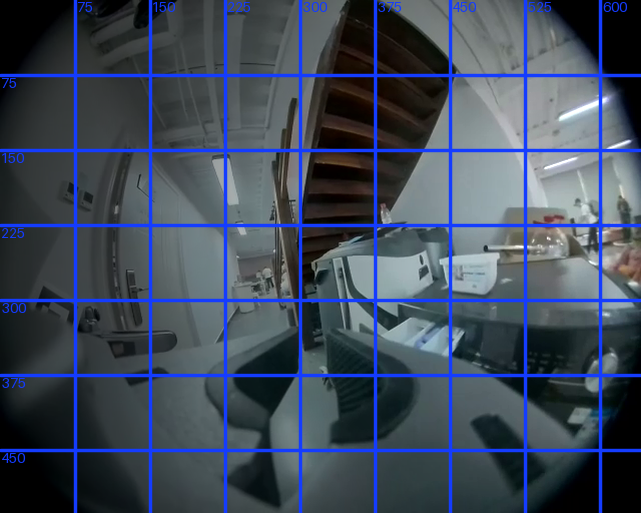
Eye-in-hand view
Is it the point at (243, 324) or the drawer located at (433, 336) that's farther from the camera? The point at (243, 324).
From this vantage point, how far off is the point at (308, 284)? 1.95 meters.
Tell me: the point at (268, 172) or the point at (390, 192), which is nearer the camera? The point at (390, 192).
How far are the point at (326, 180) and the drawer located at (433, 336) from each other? 1.40 meters.
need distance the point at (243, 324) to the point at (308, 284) 1.95 meters.
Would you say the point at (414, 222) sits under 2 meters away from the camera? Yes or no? Yes.
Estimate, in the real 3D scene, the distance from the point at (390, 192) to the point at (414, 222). 0.46 meters.
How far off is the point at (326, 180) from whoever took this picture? 1.33 meters.
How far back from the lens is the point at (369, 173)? 1.35 meters.
